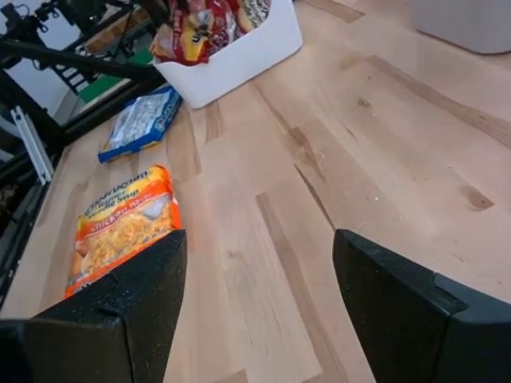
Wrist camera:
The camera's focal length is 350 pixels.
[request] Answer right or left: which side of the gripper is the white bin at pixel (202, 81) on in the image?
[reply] left
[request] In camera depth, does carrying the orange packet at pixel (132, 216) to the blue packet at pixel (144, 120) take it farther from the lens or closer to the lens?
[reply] farther
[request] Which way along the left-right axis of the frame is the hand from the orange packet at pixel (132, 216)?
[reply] right
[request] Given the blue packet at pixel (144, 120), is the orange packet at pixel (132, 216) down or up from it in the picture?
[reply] down
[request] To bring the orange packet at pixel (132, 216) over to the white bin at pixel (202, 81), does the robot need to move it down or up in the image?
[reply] up
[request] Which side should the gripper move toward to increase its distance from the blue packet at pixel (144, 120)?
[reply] right
